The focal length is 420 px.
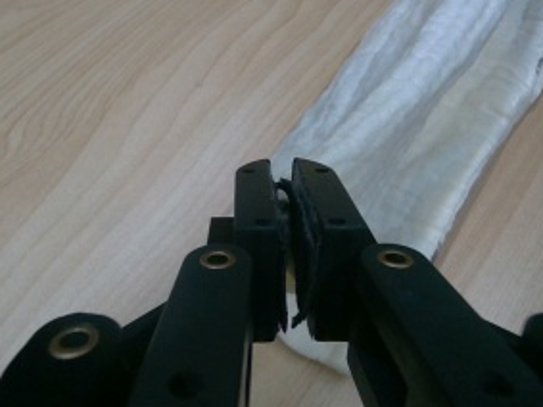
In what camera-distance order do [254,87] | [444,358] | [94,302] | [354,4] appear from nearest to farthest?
[444,358] → [94,302] → [254,87] → [354,4]

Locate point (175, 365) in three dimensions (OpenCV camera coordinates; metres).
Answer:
(-0.012, 0.021, 0.053)

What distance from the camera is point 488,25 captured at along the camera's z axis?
227mm

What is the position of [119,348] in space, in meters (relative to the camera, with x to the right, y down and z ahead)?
(-0.022, 0.021, 0.060)

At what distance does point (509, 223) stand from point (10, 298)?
0.201 m

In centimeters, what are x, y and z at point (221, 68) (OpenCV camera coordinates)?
(-2.6, -7.0, 21.3)

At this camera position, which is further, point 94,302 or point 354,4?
point 354,4

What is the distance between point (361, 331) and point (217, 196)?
0.361ft

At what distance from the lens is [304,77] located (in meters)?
0.211

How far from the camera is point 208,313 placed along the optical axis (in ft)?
0.205

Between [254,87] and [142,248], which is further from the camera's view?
[254,87]

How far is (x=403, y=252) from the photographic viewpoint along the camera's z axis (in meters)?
0.078

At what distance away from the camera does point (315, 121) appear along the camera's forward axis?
0.636 feet

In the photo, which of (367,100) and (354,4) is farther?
(354,4)

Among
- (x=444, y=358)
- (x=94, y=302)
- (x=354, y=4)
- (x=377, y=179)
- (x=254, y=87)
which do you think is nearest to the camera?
(x=444, y=358)

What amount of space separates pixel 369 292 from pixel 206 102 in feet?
0.502

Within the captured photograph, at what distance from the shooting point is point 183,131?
7.62 inches

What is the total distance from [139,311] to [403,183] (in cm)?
12.2

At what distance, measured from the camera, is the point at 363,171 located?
18.2cm

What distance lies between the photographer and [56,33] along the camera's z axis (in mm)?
222

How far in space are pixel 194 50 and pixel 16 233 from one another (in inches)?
4.92

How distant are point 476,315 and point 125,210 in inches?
5.69

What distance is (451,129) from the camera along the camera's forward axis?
7.83 inches
